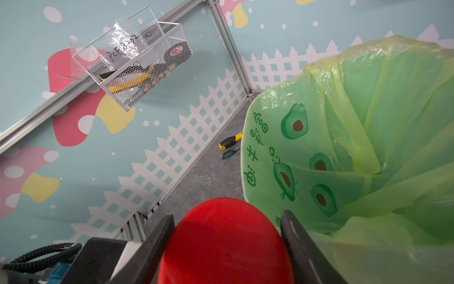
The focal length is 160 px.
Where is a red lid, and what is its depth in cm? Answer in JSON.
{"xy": [226, 246], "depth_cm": 7.8}
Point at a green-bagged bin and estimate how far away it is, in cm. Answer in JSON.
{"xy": [347, 142], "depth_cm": 27.4}
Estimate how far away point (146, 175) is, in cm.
62.4
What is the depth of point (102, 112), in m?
0.495
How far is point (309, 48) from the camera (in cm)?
51.8
